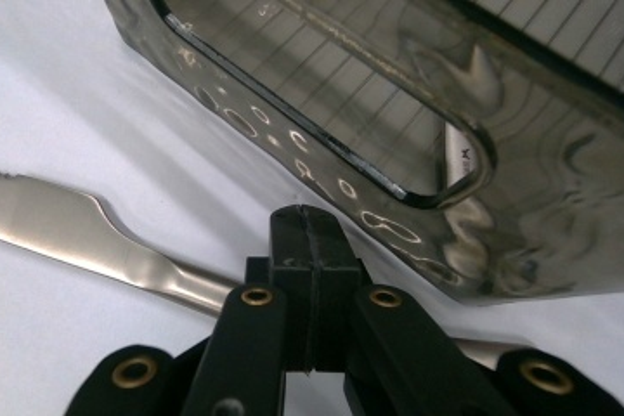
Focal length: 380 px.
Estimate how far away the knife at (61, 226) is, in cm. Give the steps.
Physical size ≈ 2.1 cm
Opposite edges: (51, 257), (74, 190)
Size in the image = sqrt((74 - 51)^2 + (257 - 190)^2) = 71 px
Distance from the camera = focal length * physical size / size in the image = 380 * 2.1 / 71 = 11.2 cm
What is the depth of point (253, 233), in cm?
11.1
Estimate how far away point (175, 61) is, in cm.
11.2
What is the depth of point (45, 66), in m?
0.13
